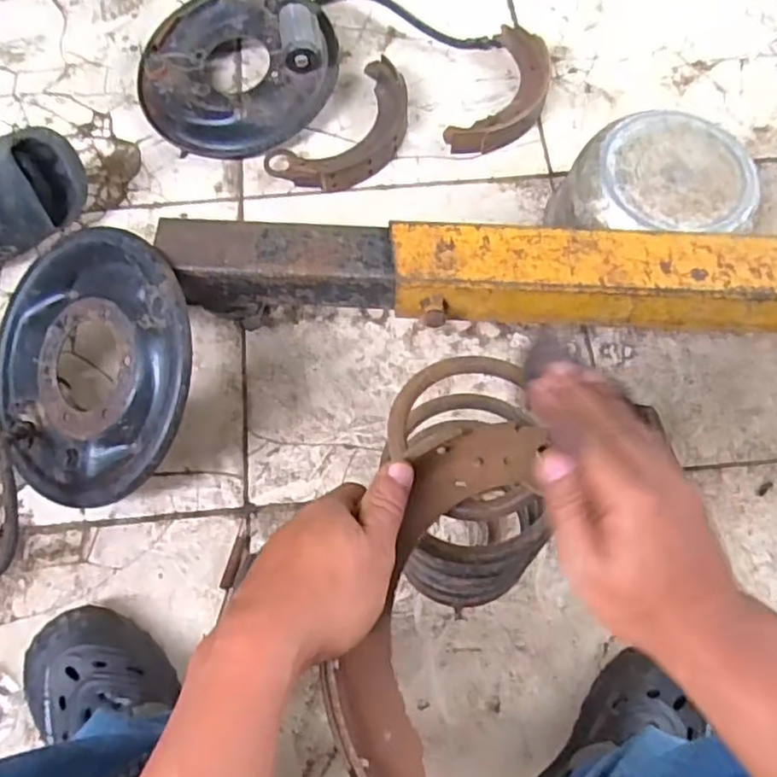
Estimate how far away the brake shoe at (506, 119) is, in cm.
90.4
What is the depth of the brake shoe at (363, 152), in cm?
87.6
